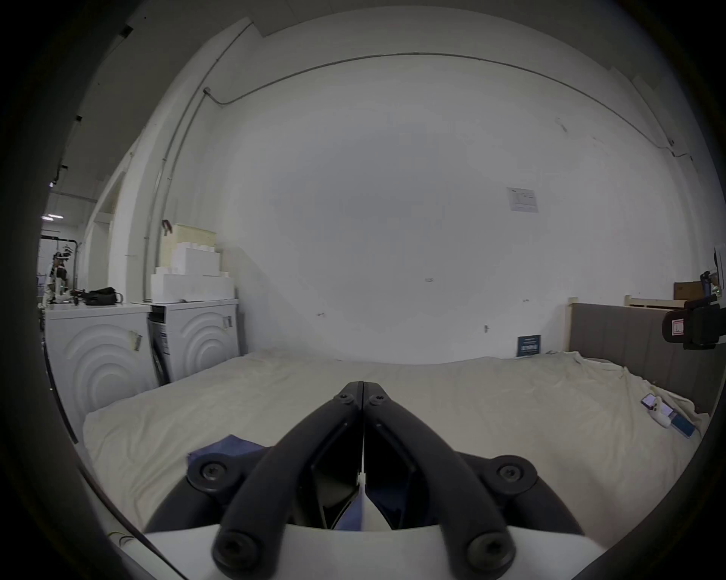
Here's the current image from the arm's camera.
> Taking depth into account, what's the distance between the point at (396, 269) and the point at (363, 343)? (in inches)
18.5 inches
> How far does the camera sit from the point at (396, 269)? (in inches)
47.5 inches
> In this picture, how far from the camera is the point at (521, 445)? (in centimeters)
34.9 centimeters
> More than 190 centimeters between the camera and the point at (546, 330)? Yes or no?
no
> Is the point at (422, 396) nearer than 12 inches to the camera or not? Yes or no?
no
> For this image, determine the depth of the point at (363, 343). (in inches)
48.8 inches
